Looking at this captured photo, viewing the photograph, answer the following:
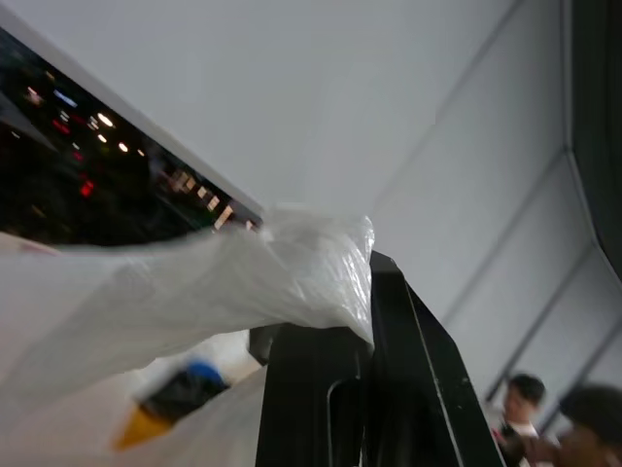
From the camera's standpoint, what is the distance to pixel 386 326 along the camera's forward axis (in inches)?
2.47

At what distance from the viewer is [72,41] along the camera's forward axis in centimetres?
62.1

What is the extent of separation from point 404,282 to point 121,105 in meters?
0.782

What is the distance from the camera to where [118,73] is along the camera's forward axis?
68.6 centimetres

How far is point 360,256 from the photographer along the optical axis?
7.3 cm

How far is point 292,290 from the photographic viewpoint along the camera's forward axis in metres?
0.067

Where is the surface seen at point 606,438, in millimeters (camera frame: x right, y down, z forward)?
(711, 483, 901)

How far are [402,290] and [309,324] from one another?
0.060 feet

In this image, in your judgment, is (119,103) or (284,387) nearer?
(284,387)

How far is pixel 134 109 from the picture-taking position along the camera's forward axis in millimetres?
732

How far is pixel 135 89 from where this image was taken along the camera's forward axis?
0.718 meters

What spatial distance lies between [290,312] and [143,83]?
2.576 feet

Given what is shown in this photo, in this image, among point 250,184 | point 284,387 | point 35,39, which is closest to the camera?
point 284,387

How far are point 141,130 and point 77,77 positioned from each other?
14.8 cm

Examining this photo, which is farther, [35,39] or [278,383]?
[35,39]

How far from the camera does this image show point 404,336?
62 mm

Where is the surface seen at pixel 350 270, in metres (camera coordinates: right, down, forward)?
(0.008, 0.006, 0.070)

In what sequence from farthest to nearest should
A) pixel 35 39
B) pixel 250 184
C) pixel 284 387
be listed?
pixel 250 184
pixel 35 39
pixel 284 387

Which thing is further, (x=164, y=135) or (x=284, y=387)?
(x=164, y=135)

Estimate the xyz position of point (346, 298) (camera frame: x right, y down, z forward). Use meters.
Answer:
(0.006, 0.011, 0.065)

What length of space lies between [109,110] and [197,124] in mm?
176

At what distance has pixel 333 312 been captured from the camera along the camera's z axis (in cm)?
6.4
